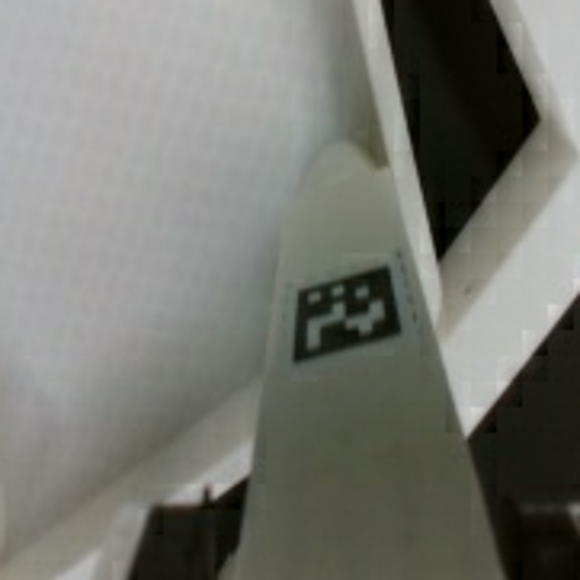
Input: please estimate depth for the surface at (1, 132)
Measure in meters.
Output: 0.175 meters.
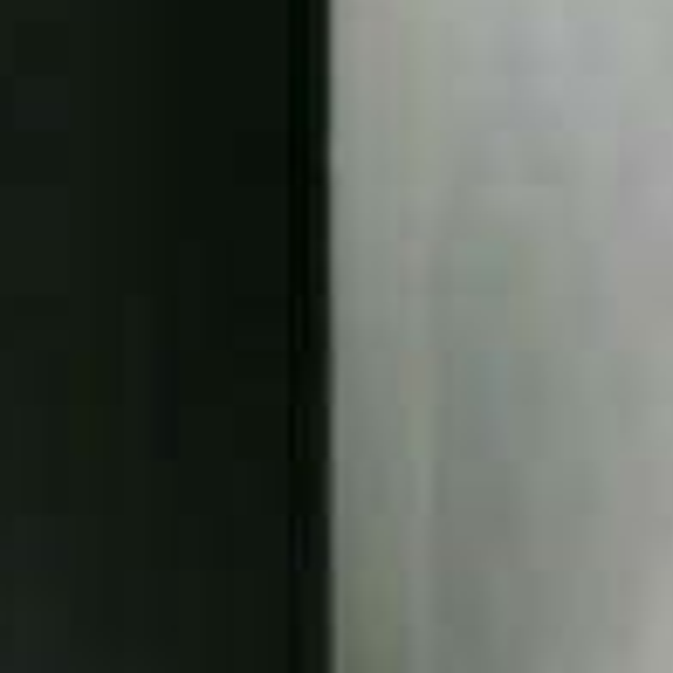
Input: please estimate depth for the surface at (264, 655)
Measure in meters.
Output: 0.106 meters.
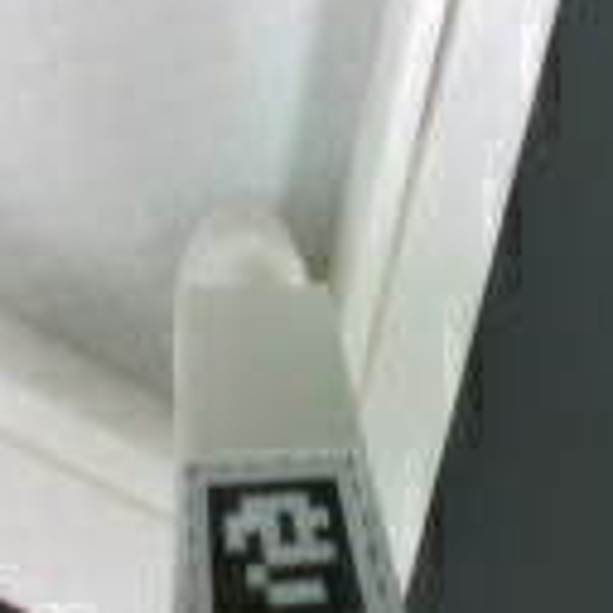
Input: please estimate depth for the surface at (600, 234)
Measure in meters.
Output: 0.210 meters.
